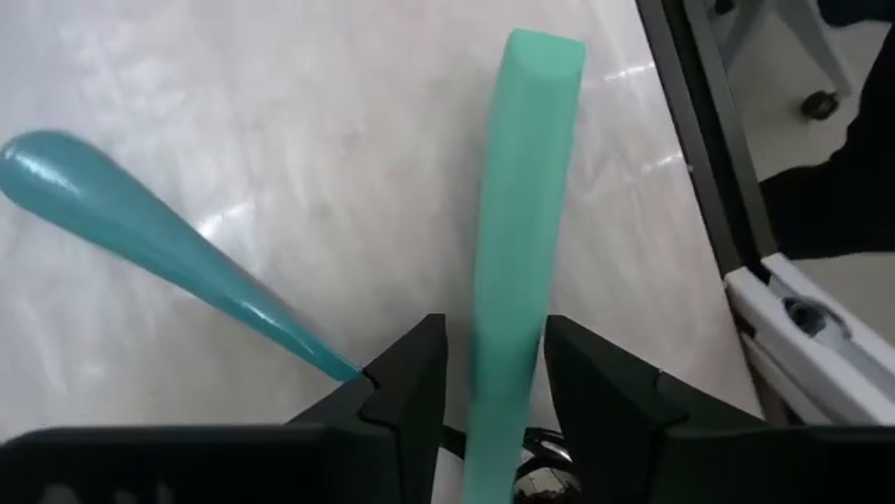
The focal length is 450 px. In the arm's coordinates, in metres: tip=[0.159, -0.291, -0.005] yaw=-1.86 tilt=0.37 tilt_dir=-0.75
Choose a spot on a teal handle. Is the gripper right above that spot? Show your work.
Teal handle: at (518, 210)
Spot straight below the gripper: (493, 336)
Offset right in the image ≈ 0.001 m
Offset up in the image ≈ 0.028 m
Image right, in the arm's axes = (cos(yaw), sin(yaw)) = (cos(-1.86), sin(-1.86)) = (-0.285, -0.958)
Image up, in the arm's axes = (-sin(yaw), cos(yaw)) = (0.958, -0.285)
Move = offset right * image right + offset up * image up = 0.001 * (-0.285, -0.958) + 0.028 * (0.958, -0.285) = (0.027, -0.009) m
Target = tip + move = (0.159, -0.291) + (0.027, -0.009) = (0.186, -0.300) m
Distance to move = sqrt(0.027^2 + (-0.009)^2) = 0.028 m
Lined up (within 0.02 m)? 0.028 >= 0.02, so no
